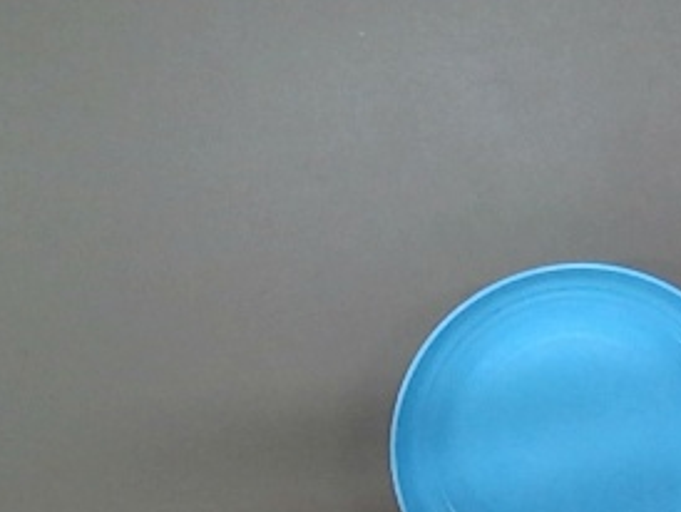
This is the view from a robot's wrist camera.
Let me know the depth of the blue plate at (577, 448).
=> Around 50 centimetres.
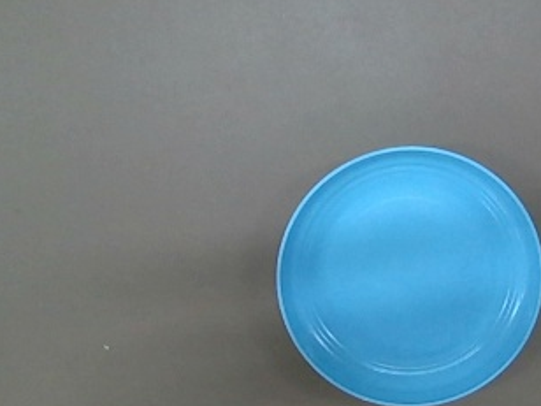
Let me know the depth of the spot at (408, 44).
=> Around 50 centimetres.
